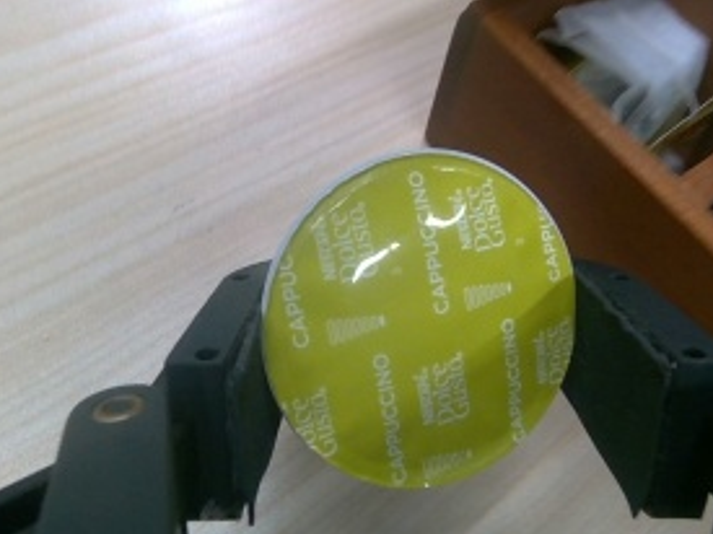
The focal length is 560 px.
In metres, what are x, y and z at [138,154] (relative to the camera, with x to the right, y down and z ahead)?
(-0.064, -0.033, 0.167)

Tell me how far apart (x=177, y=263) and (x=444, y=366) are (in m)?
0.096

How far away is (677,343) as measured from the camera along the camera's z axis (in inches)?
2.63

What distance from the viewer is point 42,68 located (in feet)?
0.584

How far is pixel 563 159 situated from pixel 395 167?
6.9cm

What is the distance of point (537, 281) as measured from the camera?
0.267 ft

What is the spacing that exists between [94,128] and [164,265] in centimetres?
5.3

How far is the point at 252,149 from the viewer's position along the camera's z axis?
0.562ft

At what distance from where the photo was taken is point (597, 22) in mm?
141

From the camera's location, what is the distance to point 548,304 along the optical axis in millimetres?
82

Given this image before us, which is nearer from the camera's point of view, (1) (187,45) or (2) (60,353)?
(2) (60,353)

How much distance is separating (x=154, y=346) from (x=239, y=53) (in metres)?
0.103

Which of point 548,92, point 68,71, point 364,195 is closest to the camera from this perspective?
point 364,195

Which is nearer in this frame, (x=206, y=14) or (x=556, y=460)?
(x=556, y=460)

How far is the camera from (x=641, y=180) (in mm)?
114

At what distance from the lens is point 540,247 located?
3.18 inches

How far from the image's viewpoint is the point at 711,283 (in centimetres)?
11.2

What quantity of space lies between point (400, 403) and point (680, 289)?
7.6cm

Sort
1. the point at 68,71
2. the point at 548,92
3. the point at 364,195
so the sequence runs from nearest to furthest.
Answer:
the point at 364,195 → the point at 548,92 → the point at 68,71

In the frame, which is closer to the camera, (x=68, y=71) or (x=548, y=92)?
(x=548, y=92)

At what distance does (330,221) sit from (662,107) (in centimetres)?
9.9

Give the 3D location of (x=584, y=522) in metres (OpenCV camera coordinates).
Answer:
(0.055, 0.062, 0.134)

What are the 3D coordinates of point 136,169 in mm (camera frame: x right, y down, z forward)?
(-64, -28, 165)
